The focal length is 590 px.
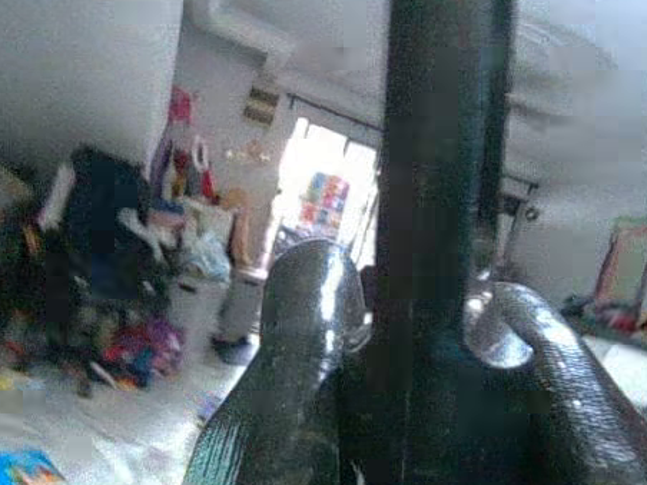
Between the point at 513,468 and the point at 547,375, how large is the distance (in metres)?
0.011

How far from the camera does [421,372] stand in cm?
6.1

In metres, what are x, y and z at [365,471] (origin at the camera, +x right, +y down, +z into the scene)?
(0.005, 0.025, 0.061)

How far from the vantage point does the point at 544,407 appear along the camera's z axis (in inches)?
2.30

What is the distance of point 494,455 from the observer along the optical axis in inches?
2.32

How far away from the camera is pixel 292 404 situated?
0.198 ft

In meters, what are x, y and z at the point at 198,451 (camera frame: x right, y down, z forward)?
(-0.015, 0.025, 0.069)

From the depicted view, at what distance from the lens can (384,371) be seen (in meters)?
0.061

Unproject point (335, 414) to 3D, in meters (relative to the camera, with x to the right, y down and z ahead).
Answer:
(0.001, 0.018, 0.061)

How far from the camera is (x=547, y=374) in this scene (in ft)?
0.199

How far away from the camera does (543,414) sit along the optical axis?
0.058 metres

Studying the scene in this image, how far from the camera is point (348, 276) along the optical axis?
0.248ft

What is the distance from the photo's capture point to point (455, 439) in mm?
60
